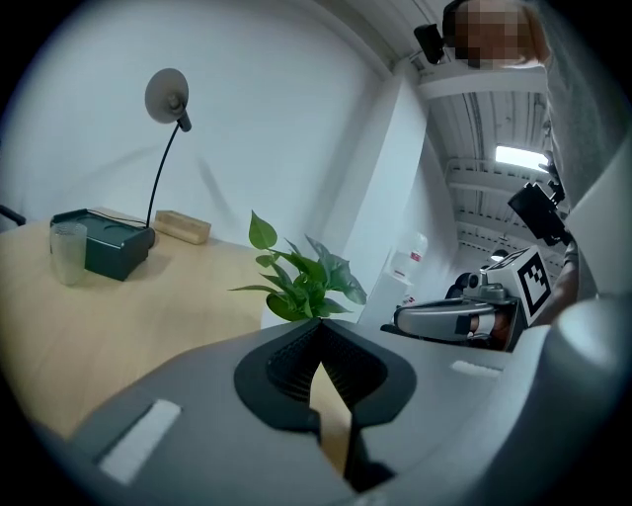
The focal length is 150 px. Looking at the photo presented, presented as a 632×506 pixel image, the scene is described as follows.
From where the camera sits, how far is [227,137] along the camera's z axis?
0.556 meters

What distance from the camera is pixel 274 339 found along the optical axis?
75mm

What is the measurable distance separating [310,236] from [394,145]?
866mm

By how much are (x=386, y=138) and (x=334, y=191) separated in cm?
49.8

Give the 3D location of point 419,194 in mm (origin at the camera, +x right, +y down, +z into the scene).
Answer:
(1323, -738, 1648)

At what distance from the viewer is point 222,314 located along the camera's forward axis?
251 mm

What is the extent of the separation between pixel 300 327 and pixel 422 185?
89.45 inches

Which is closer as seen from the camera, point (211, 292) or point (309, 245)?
point (211, 292)

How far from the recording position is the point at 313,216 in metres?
0.955

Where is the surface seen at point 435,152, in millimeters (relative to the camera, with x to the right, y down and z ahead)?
(1641, -1361, 1509)

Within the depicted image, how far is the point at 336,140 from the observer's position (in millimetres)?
858

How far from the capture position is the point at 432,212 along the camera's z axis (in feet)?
6.612

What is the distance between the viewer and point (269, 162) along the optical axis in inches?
27.81

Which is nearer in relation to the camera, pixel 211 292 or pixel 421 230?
pixel 211 292

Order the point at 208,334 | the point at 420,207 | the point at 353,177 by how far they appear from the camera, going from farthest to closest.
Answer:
the point at 420,207 → the point at 353,177 → the point at 208,334

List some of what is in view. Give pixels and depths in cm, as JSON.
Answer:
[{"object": "plant", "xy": [303, 277], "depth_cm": 20.8}]

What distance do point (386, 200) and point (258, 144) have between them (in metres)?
0.851

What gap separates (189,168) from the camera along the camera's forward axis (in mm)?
510
